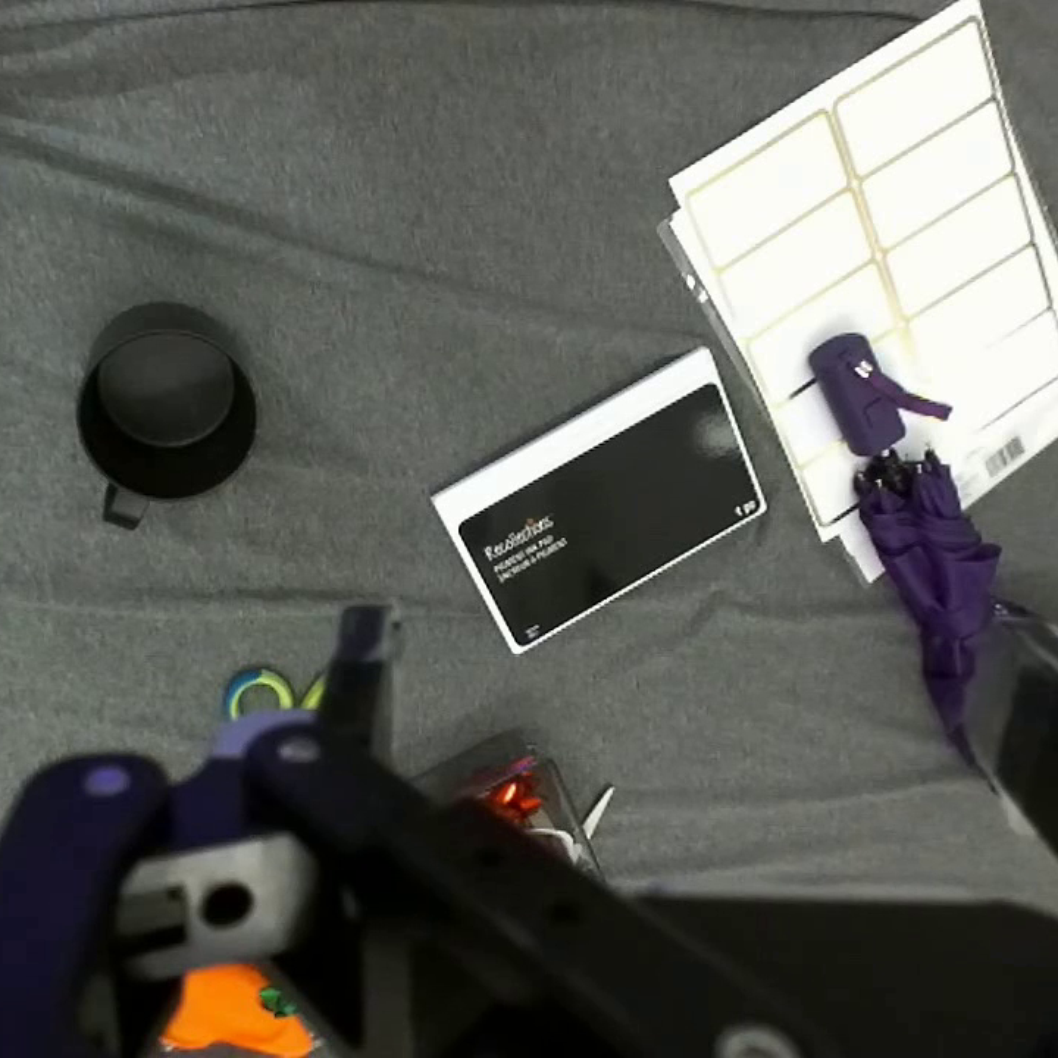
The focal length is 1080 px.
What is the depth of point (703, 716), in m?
0.772
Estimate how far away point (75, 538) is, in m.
0.604
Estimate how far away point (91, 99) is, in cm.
52.9
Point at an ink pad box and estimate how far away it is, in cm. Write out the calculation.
Pixel: (607, 506)
Edges: (472, 577), (736, 429)
Size in pixels = √((736 − 472)² + (577 − 429)²) = 303 px
Physical size ≈ 19.4 cm
Depth = focal length × physical size ÷ size in pixels = 1080 × 19.4 ÷ 303 = 69.1 cm
